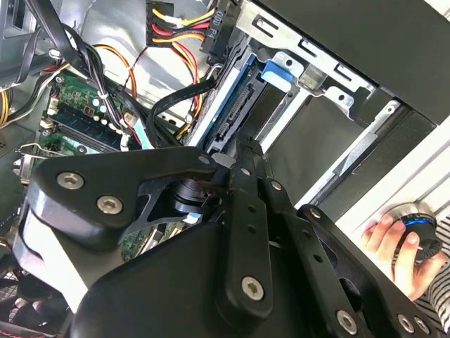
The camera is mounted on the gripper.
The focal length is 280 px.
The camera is 313 millimetres above the tabletop.
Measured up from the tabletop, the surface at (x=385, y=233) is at 30 millimetres.
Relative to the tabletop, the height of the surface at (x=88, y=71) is 75 millimetres.
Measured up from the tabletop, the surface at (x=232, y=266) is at 268 millimetres.
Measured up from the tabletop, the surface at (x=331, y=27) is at 176 millimetres.
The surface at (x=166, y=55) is 0 millimetres above the tabletop.
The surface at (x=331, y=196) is 175 millimetres above the tabletop.
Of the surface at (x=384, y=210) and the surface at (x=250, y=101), the surface at (x=384, y=210) is lower.
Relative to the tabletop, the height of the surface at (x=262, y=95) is 154 millimetres.
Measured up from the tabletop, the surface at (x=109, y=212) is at 259 millimetres.
